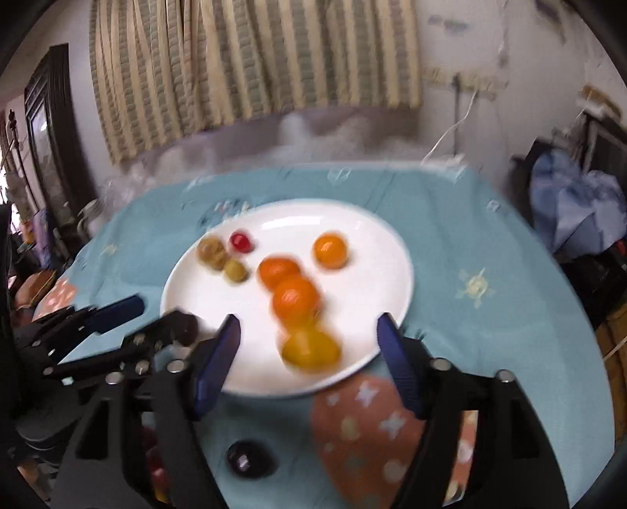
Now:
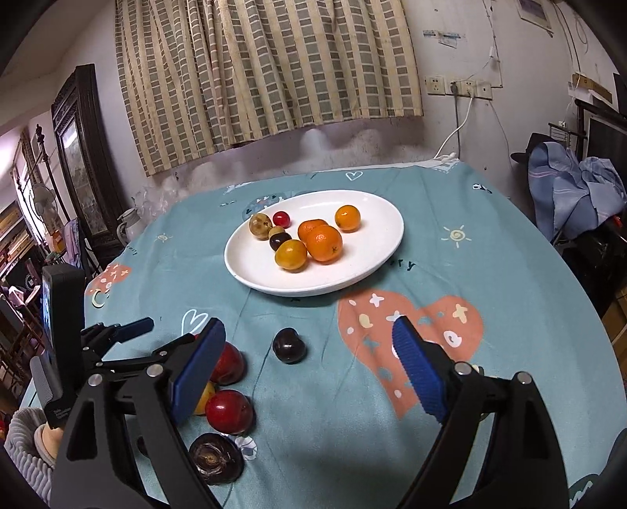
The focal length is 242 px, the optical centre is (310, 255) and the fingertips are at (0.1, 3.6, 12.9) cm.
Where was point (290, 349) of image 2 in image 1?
[247, 469]
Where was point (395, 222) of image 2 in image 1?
[399, 267]
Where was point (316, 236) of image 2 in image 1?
[285, 292]
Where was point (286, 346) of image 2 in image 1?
[242, 464]
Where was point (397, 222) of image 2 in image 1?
[401, 268]
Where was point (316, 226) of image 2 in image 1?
[286, 273]
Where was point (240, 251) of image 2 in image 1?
[184, 289]
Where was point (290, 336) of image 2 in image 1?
[247, 452]
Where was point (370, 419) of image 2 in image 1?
out of view
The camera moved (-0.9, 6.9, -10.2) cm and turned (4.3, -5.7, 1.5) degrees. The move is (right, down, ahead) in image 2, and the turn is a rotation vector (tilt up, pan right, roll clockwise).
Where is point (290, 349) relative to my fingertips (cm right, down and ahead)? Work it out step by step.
Same point in image 1: (247, 469)
Lens distortion: too large to triangulate
Estimated depth ≈ 20.2 cm
Right of the camera ≈ -1.8 cm
Down from the camera ≈ 8.3 cm
Offset = (right, down, depth) - fingertips = (-1.8, 8.3, 20.2) - (0.1, 3.6, 12.9) = (-1.9, 4.7, 7.3) cm
If I closed now, would that point be between the fingertips? no
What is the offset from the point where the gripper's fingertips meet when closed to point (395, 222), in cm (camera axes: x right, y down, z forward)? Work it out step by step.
Same point in image 1: (399, 267)
Lens distortion: small
With the camera's turn undone = (399, 267) rotated by (-4.3, 5.7, -1.5) degrees = (429, 283)
Shift in y = 283 - 222 = 61 px
Pixels from centre = 283 - 255 = 28 px
Depth = (focal length × move down - pixels from centre × move ahead) / shift = (242 × 6.9 - 28 × (-10.2)) / 61 = (1669.8 - (-285.6)) / 61 = 1955.4 / 61 = 32.1 cm
Right of the camera ≈ 11.9 cm
Down from the camera ≈ -4.6 cm
Offset = (right, down, depth) - fingertips = (11.9, -4.6, 32.1) - (0.1, 3.6, 12.9) = (11.8, -8.2, 19.2) cm
If I closed now, would that point be between the fingertips? no
